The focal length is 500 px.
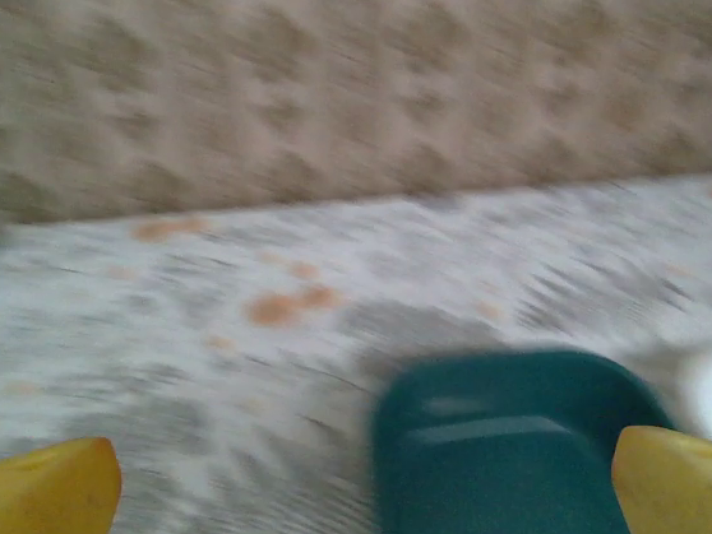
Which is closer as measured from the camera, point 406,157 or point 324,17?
point 324,17

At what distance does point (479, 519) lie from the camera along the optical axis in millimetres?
283

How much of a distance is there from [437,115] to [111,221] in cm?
35.7

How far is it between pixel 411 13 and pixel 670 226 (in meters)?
0.328

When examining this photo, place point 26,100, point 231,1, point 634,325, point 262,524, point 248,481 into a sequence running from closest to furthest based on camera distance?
1. point 262,524
2. point 248,481
3. point 634,325
4. point 231,1
5. point 26,100

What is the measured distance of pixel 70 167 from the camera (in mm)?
502

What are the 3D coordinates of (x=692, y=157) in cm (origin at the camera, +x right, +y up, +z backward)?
(38.5, 12.5, -56.6)

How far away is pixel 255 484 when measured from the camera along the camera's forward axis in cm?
30.2

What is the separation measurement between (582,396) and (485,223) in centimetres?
23.7

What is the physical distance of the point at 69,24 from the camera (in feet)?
1.383

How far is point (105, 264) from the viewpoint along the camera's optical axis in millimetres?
467

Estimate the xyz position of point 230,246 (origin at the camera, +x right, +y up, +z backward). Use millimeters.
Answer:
(-122, 20, -484)

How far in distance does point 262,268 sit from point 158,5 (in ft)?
0.784

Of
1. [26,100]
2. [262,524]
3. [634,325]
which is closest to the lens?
[262,524]

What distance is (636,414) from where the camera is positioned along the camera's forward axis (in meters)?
0.278

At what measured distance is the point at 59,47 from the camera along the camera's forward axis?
43.1cm

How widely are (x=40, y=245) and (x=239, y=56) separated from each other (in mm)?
272

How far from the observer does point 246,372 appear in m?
0.367

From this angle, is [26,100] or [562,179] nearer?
[26,100]

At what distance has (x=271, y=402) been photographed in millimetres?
348

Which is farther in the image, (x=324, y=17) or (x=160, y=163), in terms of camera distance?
(x=160, y=163)

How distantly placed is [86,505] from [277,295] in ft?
1.142

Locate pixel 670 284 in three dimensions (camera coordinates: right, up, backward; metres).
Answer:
(0.274, -0.016, -0.430)
